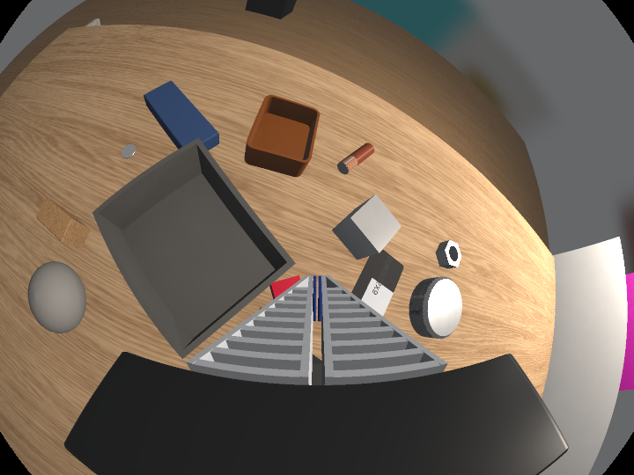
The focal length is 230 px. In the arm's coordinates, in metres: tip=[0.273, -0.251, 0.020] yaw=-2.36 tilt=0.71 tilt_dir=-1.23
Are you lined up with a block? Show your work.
Block: pixel (367, 229)
Spot straight below the gripper: (277, 290)
Offset right in the image ~ 0.084 m
Offset up in the image ~ 0.062 m
Image right, in the arm's axes = (cos(yaw), sin(yaw)) = (cos(-2.36), sin(-2.36)) = (-0.710, -0.704)
Image up, in the arm's axes = (-sin(yaw), cos(yaw)) = (0.704, -0.710)
Move = offset right * image right + offset up * image up = 0.084 * (-0.710, -0.704) + 0.062 * (0.704, -0.710) = (-0.016, -0.103) m
New position = tip + move = (0.273, -0.251) + (-0.016, -0.103) = (0.257, -0.354) m
Length of the move = sqrt((-0.016)**2 + (-0.103)**2) = 0.104 m
Lined up (within 0.02 m)? 0.104 >= 0.02, so no
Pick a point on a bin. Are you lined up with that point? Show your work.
Bin: pixel (189, 245)
Spot straight below the gripper: (277, 290)
Offset right in the image ~ -0.091 m
Offset up in the image ~ 0.039 m
Image right, in the arm's axes = (cos(yaw), sin(yaw)) = (cos(-2.36), sin(-2.36)) = (-0.710, -0.704)
Image up, in the arm's axes = (-sin(yaw), cos(yaw)) = (0.704, -0.710)
Move = offset right * image right + offset up * image up = -0.091 * (-0.710, -0.704) + 0.039 * (0.704, -0.710) = (0.092, 0.036) m
New position = tip + move = (0.273, -0.251) + (0.092, 0.036) = (0.365, -0.215) m
Length of the move = sqrt(0.092**2 + 0.036**2) = 0.099 m
Lined up (within 0.02 m)? 0.099 >= 0.02, so no
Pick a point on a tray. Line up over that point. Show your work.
Tray: pixel (282, 136)
Spot straight below the gripper: (277, 290)
Offset right in the image ~ -0.003 m
Offset up in the image ~ 0.189 m
Image right, in the arm's axes = (cos(yaw), sin(yaw)) = (cos(-2.36), sin(-2.36)) = (-0.710, -0.704)
Image up, in the arm's axes = (-sin(yaw), cos(yaw)) = (0.704, -0.710)
Move = offset right * image right + offset up * image up = -0.003 * (-0.710, -0.704) + 0.189 * (0.704, -0.710) = (0.135, -0.132) m
New position = tip + move = (0.273, -0.251) + (0.135, -0.132) = (0.408, -0.383) m
Length of the move = sqrt(0.135**2 + (-0.132)**2) = 0.189 m
Already lined up (within 0.02 m)? 0.189 >= 0.02, so no
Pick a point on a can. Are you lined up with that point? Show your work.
Can: pixel (435, 307)
Spot straight below the gripper: (277, 290)
Offset right in the image ~ 0.192 m
Offset up in the image ~ -0.025 m
Image right, in the arm's axes = (cos(yaw), sin(yaw)) = (cos(-2.36), sin(-2.36)) = (-0.710, -0.704)
Image up, in the arm's axes = (-sin(yaw), cos(yaw)) = (0.704, -0.710)
Move = offset right * image right + offset up * image up = 0.192 * (-0.710, -0.704) + (-0.025) * (0.704, -0.710) = (-0.154, -0.117) m
New position = tip + move = (0.273, -0.251) + (-0.154, -0.117) = (0.119, -0.368) m
Length of the move = sqrt((-0.154)**2 + (-0.117)**2) = 0.193 m
Lined up (within 0.02 m)? 0.193 >= 0.02, so no
